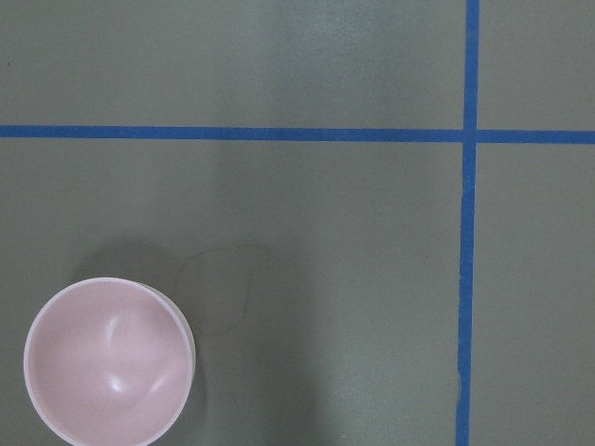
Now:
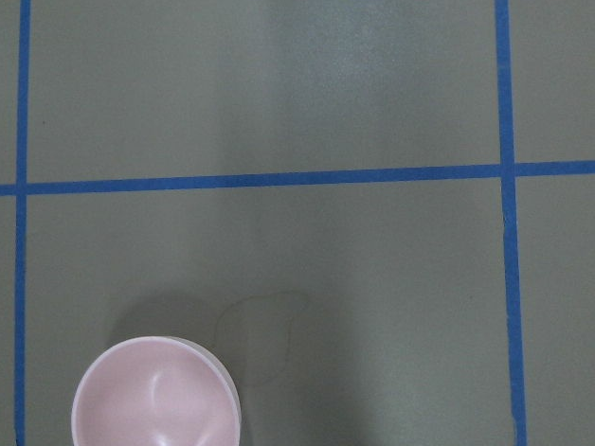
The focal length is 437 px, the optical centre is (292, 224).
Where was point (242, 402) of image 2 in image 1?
[198, 351]
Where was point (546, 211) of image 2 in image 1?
[503, 178]
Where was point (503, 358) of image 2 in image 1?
[453, 317]
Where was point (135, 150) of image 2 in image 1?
[105, 96]
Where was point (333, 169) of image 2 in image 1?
[301, 125]
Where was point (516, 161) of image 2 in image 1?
[478, 127]
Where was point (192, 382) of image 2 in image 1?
[150, 328]
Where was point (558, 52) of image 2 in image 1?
[525, 24]
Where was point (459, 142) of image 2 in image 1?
[425, 106]
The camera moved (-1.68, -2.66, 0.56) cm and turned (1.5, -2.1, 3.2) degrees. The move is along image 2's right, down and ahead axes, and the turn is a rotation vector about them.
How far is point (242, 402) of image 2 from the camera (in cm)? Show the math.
Match in image 1: (198, 351)
Lens distortion: small
Corrected for the turn = (198, 351) rotated by (-1.5, 2.1, -3.2) degrees = (221, 367)
Parallax in y = 367 - 402 = -35 px
Pixels from centre = 367 - 224 = 143 px
Depth = (focal length · move down - pixels from centre · move ahead) / parallax = (437 · (-2.66) - 143 · 0.56) / (-35) = (-1162.42 - 80.08) / (-35) = -1242.5 / (-35) = 35.5 cm
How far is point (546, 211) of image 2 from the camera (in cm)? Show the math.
Match in image 1: (503, 178)
Lens distortion: small
Corrected for the turn = (503, 178) rotated by (-1.5, 2.1, -3.2) degrees = (520, 176)
Parallax in y = 176 - 211 = -35 px
Pixels from centre = 176 - 224 = -48 px
Depth = (focal length · move down - pixels from centre · move ahead) / parallax = (437 · (-2.66) - (-48) · 0.56) / (-35) = (-1162.42 - (-26.88)) / (-35) = -1135.54 / (-35) = 32.4 cm
